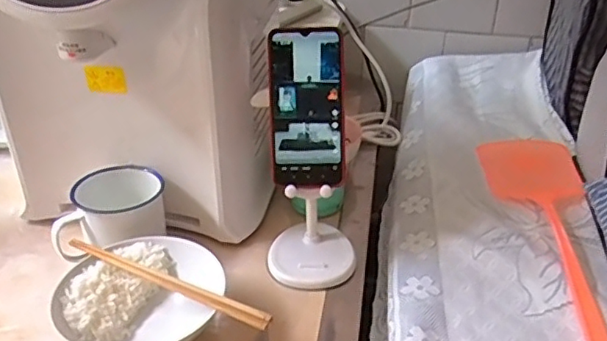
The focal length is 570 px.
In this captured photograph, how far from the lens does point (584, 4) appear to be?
2.450 feet

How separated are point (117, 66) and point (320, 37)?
0.693 feet

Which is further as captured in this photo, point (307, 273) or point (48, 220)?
point (48, 220)

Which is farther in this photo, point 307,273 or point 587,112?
point 587,112

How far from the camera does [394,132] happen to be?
898 millimetres

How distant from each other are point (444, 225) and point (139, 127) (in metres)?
0.38

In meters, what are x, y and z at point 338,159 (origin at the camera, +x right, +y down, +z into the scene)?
(0.036, -0.011, 0.580)

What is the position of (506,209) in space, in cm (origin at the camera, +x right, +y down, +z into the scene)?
(26.1, 5.1, 72.7)

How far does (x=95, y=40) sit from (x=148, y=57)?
57 mm

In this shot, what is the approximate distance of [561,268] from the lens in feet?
2.01

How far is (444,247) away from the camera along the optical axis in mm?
659

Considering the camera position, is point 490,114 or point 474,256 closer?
point 474,256

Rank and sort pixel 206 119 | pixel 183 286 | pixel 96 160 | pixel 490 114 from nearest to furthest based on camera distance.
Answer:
pixel 183 286 < pixel 206 119 < pixel 96 160 < pixel 490 114

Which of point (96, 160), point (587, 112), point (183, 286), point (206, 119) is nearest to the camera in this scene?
point (183, 286)

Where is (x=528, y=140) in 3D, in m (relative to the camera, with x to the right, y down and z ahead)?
(0.331, -0.044, 0.834)

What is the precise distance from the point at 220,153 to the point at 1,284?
0.28 metres

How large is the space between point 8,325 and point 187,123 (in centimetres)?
26.9

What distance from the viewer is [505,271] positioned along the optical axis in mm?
626

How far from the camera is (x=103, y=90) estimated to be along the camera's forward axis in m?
0.60

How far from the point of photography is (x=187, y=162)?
63.3 cm

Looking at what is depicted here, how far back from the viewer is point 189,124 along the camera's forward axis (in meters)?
0.61

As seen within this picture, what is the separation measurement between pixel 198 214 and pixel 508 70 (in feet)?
2.01

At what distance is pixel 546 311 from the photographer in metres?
0.58
